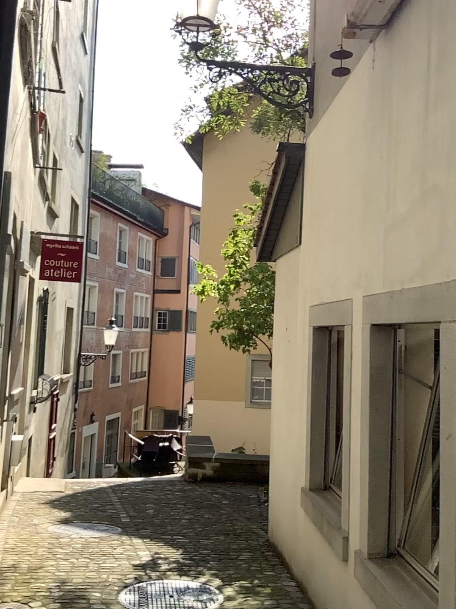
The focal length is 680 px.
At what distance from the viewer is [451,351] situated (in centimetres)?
245

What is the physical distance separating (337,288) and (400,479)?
1203mm

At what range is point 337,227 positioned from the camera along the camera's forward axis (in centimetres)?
429

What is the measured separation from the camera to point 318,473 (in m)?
5.02

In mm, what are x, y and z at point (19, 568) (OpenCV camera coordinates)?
(-1512, 1911, 5060)

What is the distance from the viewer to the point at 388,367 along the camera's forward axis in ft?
11.9

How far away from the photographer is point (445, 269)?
252 cm

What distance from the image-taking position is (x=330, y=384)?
16.1 ft

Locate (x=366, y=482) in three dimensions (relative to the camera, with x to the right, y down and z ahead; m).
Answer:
(0.73, 0.94, 3.59)

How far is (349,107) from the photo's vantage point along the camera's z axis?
4111 millimetres

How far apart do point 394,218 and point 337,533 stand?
1962mm

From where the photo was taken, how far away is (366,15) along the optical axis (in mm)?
3198

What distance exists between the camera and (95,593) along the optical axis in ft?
15.2

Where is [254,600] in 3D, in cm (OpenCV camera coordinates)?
(18, 197, 460)
